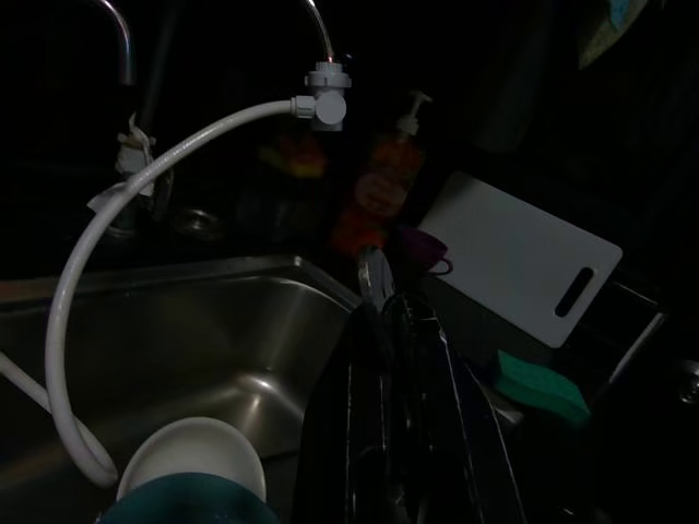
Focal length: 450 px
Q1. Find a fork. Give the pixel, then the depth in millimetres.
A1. I can't spot any fork.

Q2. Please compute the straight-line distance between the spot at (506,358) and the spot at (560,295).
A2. 238 mm

